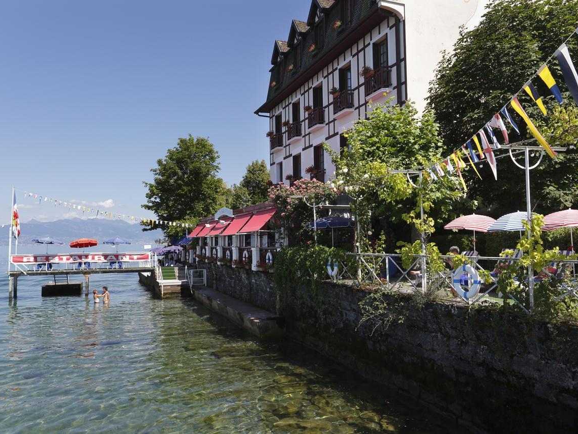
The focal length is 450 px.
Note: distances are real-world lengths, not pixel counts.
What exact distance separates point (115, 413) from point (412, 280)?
774 centimetres

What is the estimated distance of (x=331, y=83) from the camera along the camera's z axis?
2302 centimetres

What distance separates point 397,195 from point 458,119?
7.16 m

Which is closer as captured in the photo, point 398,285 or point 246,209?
point 398,285

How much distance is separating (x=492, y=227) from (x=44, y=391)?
13.2 m

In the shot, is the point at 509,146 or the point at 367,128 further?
the point at 367,128

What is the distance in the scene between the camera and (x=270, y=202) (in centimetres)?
1932

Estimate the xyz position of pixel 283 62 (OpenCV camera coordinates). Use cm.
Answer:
(-37, -1016, 2960)

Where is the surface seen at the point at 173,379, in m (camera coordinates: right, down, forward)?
(-3.16, 4.44, 12.34)

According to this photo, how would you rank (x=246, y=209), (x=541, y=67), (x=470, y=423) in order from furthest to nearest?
1. (x=246, y=209)
2. (x=470, y=423)
3. (x=541, y=67)

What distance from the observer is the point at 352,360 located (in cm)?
1239

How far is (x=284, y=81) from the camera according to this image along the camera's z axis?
2866cm

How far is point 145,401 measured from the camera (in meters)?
10.8

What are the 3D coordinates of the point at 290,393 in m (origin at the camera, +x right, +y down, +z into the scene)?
(0.04, 4.26, 10.88)

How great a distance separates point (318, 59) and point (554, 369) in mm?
19081

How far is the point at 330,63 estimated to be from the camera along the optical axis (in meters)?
23.1

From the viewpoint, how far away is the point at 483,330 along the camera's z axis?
27.2 ft

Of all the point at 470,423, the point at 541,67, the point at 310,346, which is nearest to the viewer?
the point at 541,67

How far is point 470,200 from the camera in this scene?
17.6 metres

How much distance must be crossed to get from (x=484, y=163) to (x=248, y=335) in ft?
35.7

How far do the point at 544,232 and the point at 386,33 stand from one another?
34.4 feet

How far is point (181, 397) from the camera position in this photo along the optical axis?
431 inches

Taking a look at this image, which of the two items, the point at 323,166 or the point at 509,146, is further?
the point at 323,166
